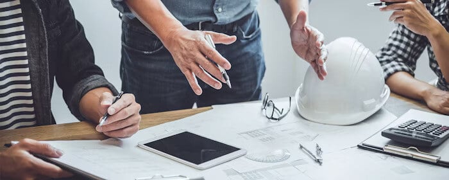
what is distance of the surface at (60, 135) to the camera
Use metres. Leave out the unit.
1.79
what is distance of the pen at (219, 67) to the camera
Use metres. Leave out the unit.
1.70
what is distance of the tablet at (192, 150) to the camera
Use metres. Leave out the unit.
1.67
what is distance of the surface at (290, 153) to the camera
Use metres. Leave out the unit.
1.68
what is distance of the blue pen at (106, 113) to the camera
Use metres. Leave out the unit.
1.76
